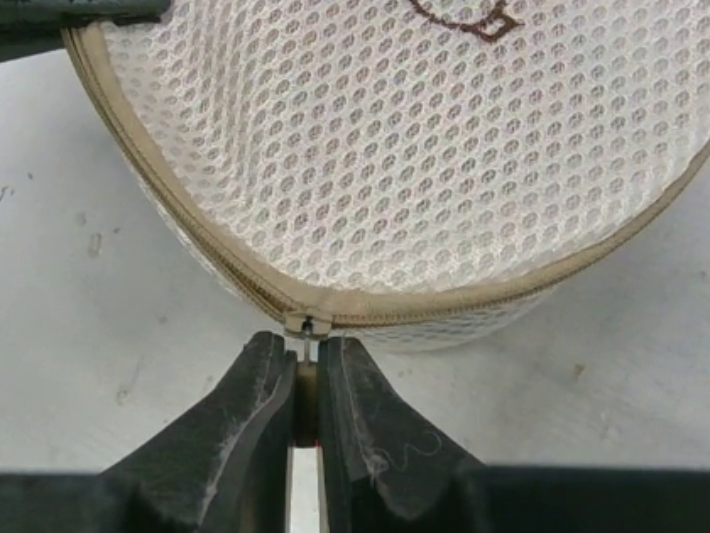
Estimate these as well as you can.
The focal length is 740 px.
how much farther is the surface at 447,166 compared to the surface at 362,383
3.9 centimeters
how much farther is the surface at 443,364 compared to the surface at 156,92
12.7 centimeters
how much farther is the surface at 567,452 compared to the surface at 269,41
10.7 centimeters
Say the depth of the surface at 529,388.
27.7 centimeters
